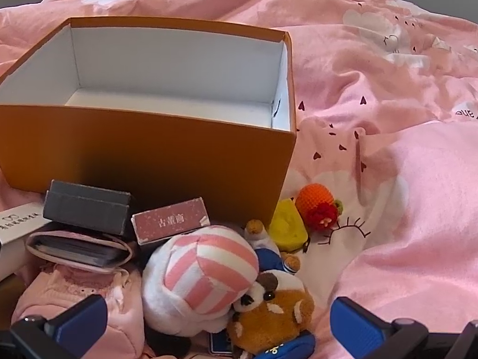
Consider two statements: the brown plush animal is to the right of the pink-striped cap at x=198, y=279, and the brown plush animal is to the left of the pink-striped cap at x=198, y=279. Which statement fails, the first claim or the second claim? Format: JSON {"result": "the second claim"}
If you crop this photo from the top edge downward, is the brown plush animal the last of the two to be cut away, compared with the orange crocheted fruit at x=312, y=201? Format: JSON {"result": "yes"}
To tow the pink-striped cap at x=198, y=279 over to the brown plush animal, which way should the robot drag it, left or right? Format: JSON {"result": "right"}
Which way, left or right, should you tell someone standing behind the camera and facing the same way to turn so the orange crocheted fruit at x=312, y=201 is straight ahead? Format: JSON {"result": "right"}
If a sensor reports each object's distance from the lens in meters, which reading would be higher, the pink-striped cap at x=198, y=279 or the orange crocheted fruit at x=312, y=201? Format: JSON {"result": "the orange crocheted fruit"}
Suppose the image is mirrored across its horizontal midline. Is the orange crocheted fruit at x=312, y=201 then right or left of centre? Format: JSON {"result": "right"}
